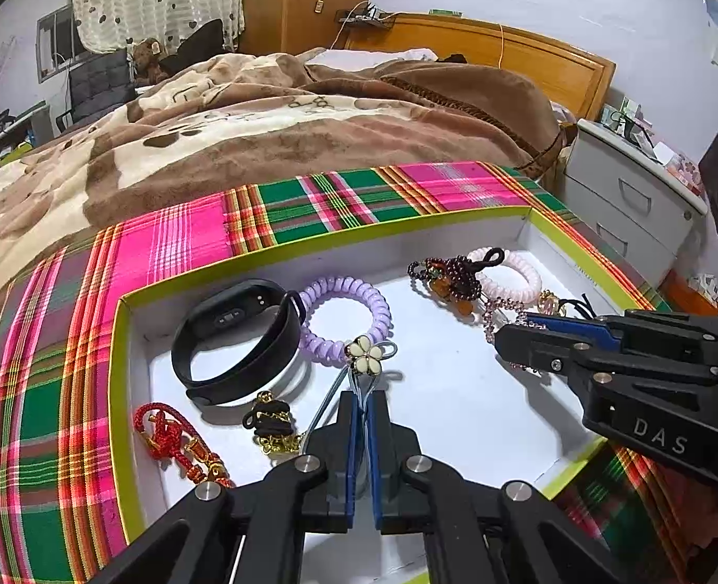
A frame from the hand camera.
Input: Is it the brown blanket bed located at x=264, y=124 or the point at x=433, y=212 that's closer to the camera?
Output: The point at x=433, y=212.
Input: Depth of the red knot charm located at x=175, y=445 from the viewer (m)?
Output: 0.100 m.
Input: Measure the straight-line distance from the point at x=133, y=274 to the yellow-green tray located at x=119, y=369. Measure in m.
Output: 0.104 m.
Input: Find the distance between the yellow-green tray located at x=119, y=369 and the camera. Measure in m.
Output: 0.105 m.
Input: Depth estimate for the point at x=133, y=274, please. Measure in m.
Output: 0.181 m.
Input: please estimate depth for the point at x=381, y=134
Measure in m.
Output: 0.565 m.
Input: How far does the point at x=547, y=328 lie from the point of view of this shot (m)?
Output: 0.141 m.
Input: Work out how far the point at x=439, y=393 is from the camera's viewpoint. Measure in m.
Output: 0.139 m.
